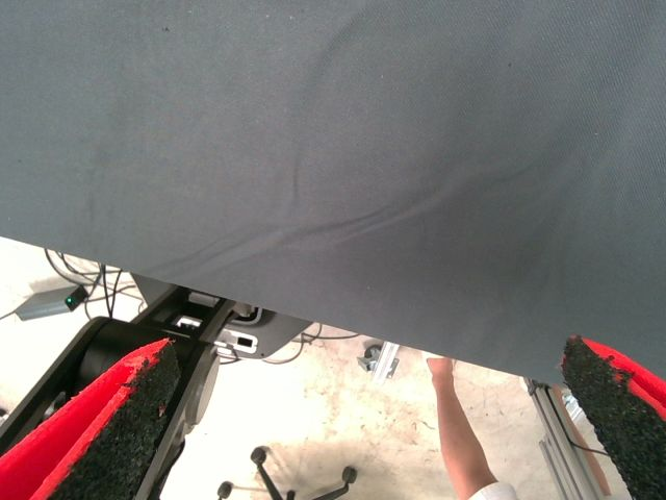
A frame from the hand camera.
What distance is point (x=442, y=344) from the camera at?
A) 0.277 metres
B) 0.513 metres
A

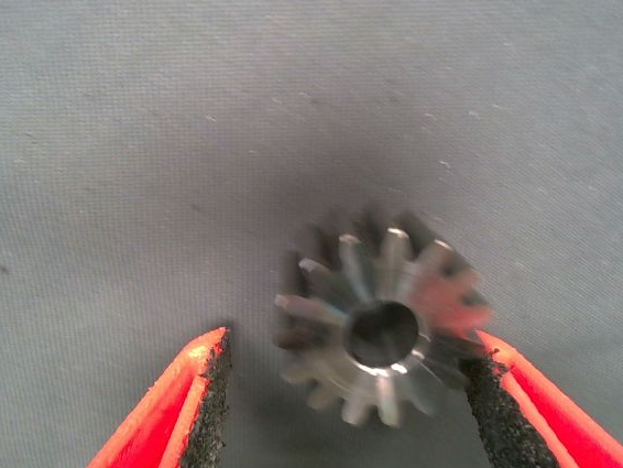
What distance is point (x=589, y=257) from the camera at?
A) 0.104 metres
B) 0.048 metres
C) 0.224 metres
A

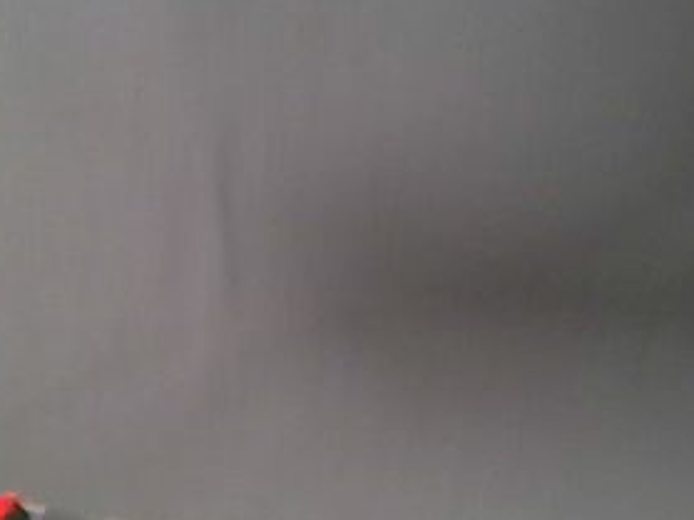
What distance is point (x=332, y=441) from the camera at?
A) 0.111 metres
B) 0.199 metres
B

